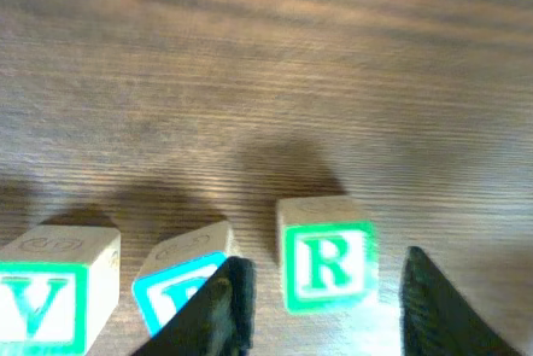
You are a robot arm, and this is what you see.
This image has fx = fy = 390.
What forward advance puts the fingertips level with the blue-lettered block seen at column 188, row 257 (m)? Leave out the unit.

0.025

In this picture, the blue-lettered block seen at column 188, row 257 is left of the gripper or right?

left

